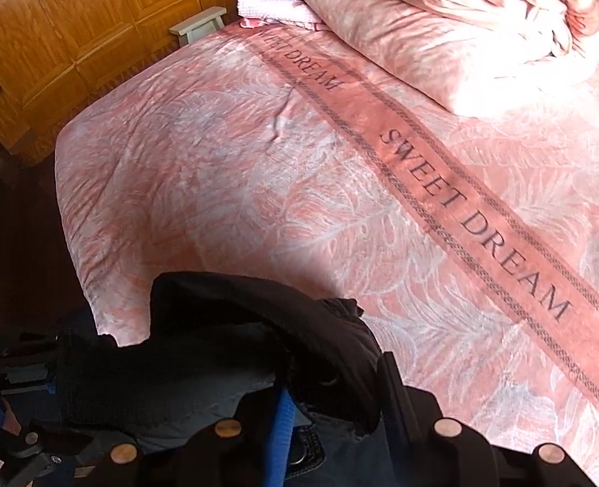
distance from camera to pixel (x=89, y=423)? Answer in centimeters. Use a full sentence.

The distance from the camera to pixel (x=89, y=423) is 11.2 cm.

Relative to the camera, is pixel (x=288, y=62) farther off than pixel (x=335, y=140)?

yes

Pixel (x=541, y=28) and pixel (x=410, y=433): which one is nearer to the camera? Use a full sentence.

Looking at pixel (x=541, y=28) and pixel (x=410, y=433), what sits nearer the lens is pixel (x=410, y=433).

